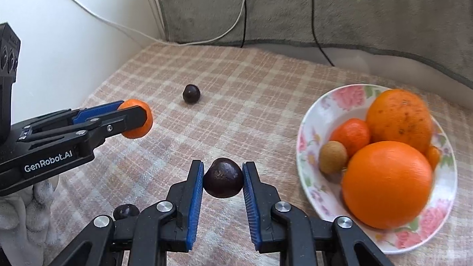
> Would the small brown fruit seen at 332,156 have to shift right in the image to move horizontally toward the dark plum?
no
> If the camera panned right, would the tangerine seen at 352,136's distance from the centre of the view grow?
no
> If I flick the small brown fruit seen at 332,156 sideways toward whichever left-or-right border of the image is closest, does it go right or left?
right
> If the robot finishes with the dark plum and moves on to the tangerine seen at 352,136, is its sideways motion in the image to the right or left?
right
